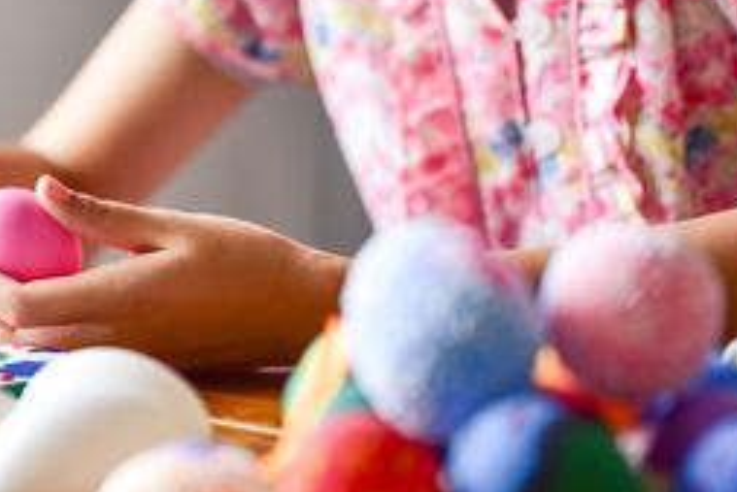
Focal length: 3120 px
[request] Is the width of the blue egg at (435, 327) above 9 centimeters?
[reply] no
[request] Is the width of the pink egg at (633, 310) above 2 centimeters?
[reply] yes
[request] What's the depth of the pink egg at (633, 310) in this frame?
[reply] 75.0 centimeters
